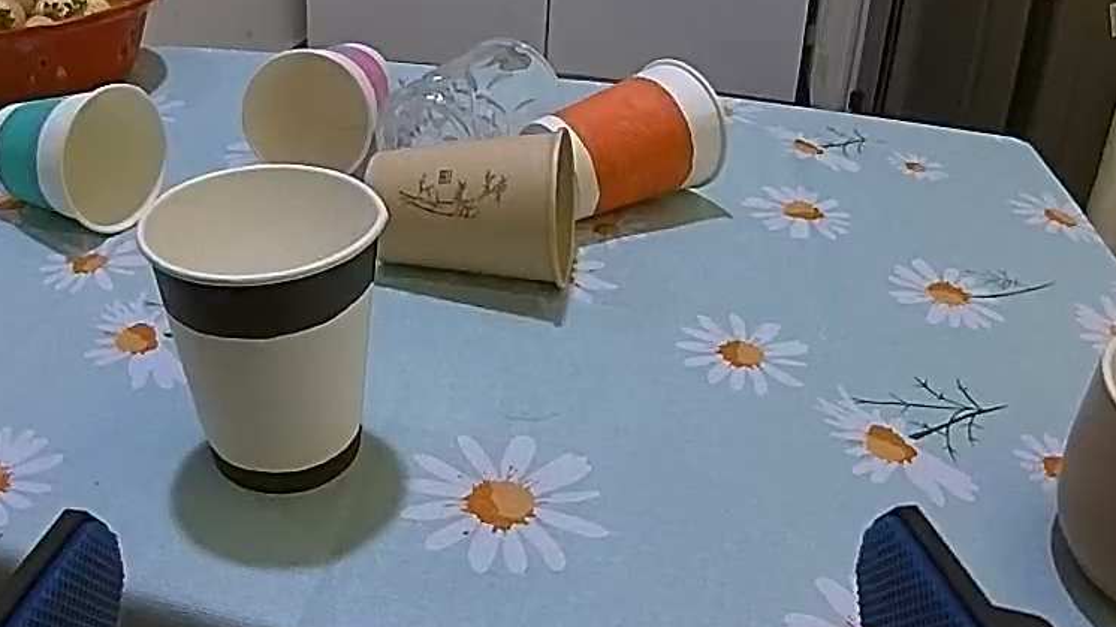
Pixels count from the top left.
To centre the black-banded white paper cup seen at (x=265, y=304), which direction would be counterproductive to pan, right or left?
right

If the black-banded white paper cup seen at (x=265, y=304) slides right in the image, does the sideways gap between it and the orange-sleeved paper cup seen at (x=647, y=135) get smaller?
yes

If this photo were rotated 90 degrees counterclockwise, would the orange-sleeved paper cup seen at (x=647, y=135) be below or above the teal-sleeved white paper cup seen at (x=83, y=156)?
above

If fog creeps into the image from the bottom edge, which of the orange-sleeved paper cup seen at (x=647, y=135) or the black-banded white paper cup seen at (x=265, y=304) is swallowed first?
the black-banded white paper cup

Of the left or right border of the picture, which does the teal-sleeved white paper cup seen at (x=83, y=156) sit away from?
right

